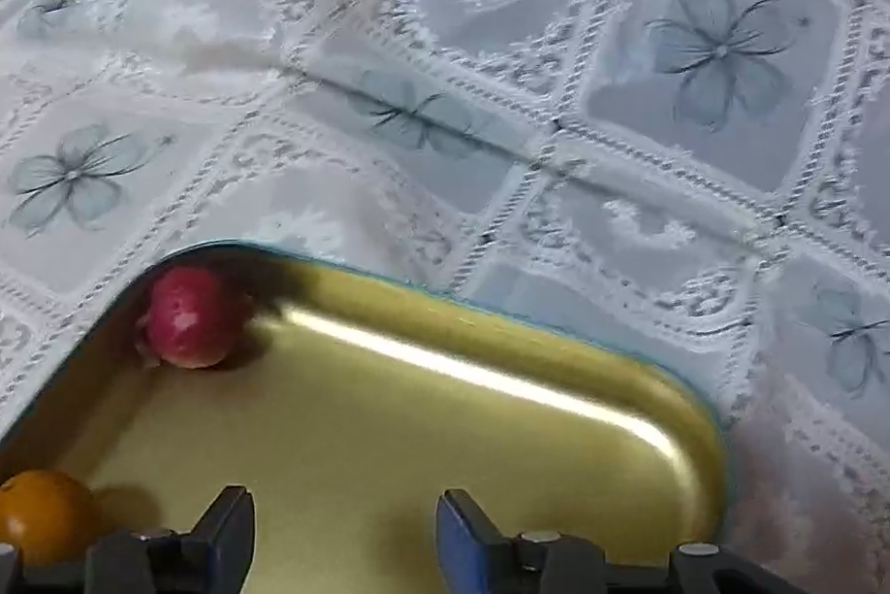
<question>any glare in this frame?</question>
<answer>yes, a bright streak along the tray's inner edge</answer>
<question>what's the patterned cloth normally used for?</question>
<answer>covering a table</answer>
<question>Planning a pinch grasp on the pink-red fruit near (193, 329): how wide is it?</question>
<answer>3.4 centimeters</answer>
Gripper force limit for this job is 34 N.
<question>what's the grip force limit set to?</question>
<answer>34 N</answer>
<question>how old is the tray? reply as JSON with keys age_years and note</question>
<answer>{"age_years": null, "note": "can't tell the tray's age from a photo"}</answer>
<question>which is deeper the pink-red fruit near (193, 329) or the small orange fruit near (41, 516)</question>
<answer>the pink-red fruit</answer>
